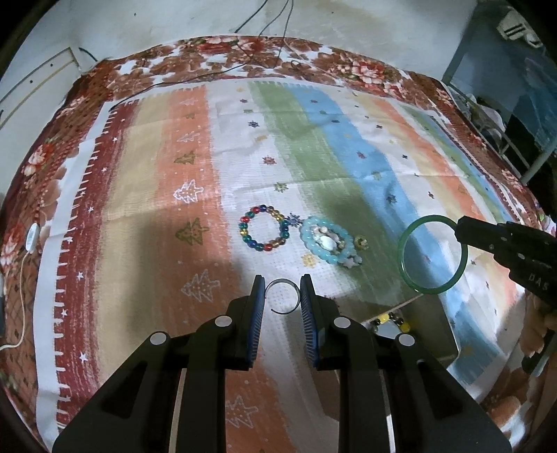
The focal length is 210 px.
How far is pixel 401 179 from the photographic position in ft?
1.26

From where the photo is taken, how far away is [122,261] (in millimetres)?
207

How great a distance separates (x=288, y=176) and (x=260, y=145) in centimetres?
8.5

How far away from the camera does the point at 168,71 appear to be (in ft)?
1.60

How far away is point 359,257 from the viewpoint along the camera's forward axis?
0.27 m

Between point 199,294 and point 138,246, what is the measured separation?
10.5 centimetres

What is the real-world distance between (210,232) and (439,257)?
1.189ft

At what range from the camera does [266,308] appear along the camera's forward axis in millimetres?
214

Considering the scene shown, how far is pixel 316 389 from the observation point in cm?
17.4

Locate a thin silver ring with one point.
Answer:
(282, 296)

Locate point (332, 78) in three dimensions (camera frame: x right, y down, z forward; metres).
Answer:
(0.192, -0.580, 0.652)

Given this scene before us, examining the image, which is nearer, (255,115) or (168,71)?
(255,115)

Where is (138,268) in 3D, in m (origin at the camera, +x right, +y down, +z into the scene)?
(-0.168, 0.045, 0.208)

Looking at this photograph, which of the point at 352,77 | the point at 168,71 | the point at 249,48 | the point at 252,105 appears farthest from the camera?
the point at 352,77

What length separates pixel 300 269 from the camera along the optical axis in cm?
24.9

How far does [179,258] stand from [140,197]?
0.12 m

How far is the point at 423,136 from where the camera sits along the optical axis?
0.56 metres

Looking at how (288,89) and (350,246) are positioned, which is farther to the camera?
(288,89)
